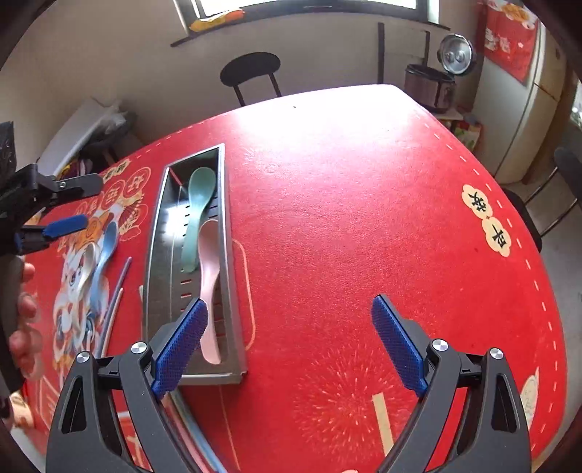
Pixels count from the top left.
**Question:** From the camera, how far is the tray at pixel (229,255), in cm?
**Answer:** 20.3 centimeters

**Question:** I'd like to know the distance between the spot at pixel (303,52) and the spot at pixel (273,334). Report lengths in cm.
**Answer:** 120.4 centimeters

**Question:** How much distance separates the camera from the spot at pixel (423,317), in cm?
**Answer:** 17.2 centimeters

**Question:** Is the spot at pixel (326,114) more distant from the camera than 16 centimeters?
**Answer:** yes

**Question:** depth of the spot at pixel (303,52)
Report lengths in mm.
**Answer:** 821 millimeters

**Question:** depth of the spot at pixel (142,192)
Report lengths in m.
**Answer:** 0.334 meters

